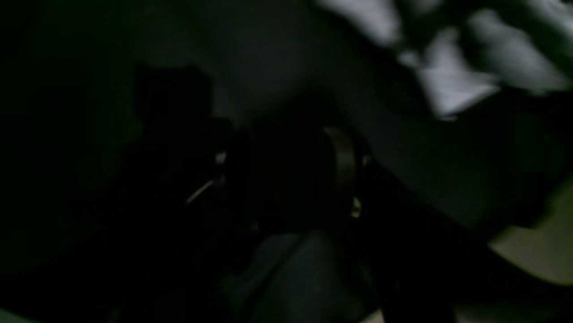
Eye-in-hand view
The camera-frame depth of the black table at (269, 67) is 13.8 centimeters.
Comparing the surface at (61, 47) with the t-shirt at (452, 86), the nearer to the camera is the surface at (61, 47).
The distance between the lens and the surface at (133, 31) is 12.7 centimeters.
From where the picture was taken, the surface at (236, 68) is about 13.6 centimeters away.
